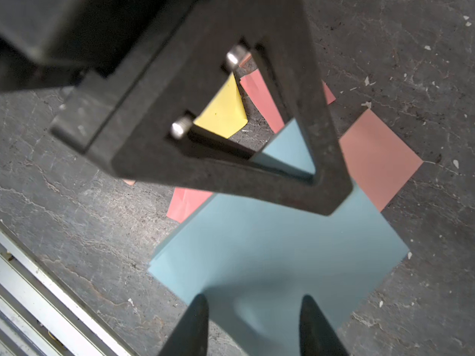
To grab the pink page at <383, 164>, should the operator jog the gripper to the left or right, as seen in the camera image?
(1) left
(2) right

2

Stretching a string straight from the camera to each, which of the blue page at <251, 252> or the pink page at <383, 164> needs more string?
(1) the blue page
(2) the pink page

2

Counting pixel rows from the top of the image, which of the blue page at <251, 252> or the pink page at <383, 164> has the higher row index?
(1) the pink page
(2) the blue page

2

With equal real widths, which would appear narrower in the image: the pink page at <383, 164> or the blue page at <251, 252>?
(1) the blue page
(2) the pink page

2

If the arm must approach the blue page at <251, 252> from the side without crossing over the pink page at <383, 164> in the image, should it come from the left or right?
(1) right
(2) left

2

